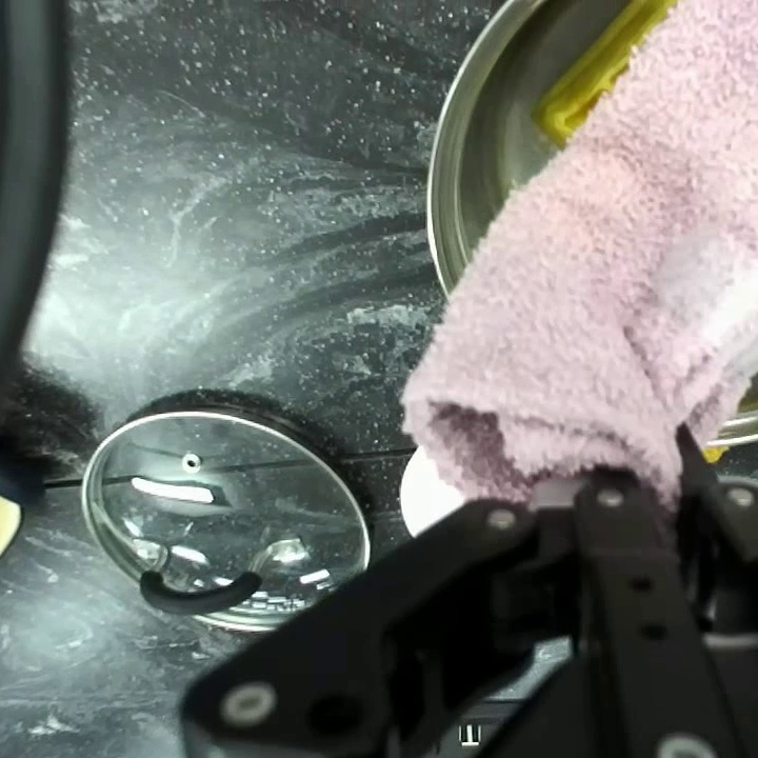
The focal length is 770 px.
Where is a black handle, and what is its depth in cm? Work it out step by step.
Position in the image: (193, 603)
Endpoints: (140, 592), (253, 593)
Span in the image = sqrt((253 - 140)^2 + (593 - 592)^2) = 113 px
Real span ≈ 5.8 cm
Depth = focal length * real span / span in the image = 770 * 5.8 / 113 = 39.5 cm
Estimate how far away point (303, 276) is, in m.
0.374
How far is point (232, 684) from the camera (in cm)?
8.7
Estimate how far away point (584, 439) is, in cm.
14.1
